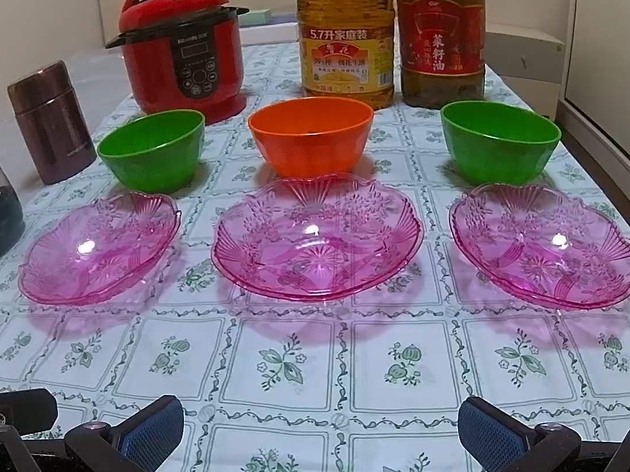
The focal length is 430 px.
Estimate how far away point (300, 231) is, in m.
0.434
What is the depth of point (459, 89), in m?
0.670
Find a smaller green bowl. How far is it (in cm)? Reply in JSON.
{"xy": [153, 154], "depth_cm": 46.9}
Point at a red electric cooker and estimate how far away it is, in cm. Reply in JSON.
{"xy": [178, 39], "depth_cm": 58.2}
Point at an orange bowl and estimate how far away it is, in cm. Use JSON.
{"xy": [307, 138], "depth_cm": 43.7}
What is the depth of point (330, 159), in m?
0.466
